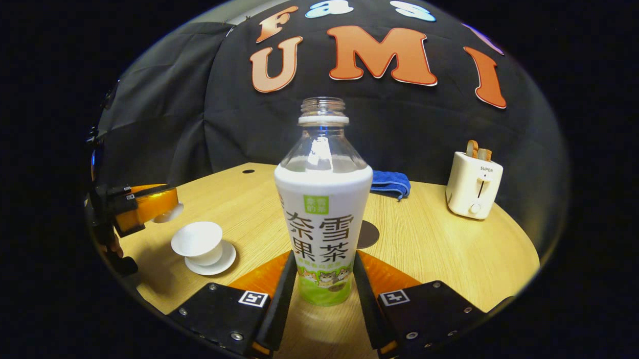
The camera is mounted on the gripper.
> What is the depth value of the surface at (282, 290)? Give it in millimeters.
79
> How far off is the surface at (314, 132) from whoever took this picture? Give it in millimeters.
87
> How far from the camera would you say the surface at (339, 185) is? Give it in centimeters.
7.5
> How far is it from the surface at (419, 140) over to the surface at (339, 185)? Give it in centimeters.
47.8
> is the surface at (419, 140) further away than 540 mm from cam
no
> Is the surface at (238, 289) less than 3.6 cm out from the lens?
no
